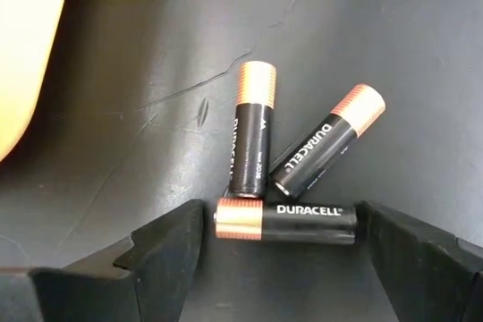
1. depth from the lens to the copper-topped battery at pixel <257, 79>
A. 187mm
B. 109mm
B. 109mm
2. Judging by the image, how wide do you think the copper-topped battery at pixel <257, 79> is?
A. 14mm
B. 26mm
A. 14mm
